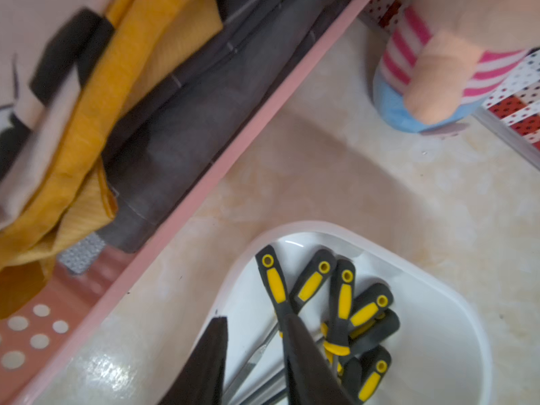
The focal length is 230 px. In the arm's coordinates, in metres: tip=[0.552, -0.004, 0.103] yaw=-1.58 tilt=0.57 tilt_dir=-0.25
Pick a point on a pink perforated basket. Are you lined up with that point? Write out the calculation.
Pink perforated basket: pixel (207, 182)
Where the gripper would land: (237, 277)
Offset right in the picture ≈ -0.020 m
Offset up in the picture ≈ 0.058 m
Picture right, in the arm's axes = (cos(yaw), sin(yaw)) = (cos(-1.58), sin(-1.58)) = (-0.009, -1.000)
Picture up, in the arm's axes = (-sin(yaw), cos(yaw)) = (1.000, -0.009)
Move = offset right × picture right + offset up × picture up = -0.020 × (-0.009, -1.000) + 0.058 × (1.000, -0.009) = (0.058, 0.019) m
New position = tip + move = (0.552, -0.004) + (0.058, 0.019) = (0.610, 0.015) m
Length of the move = √(0.058² + 0.019²) = 0.061 m
Lined up (within 0.02 m)? 0.061 ≥ 0.02, so no
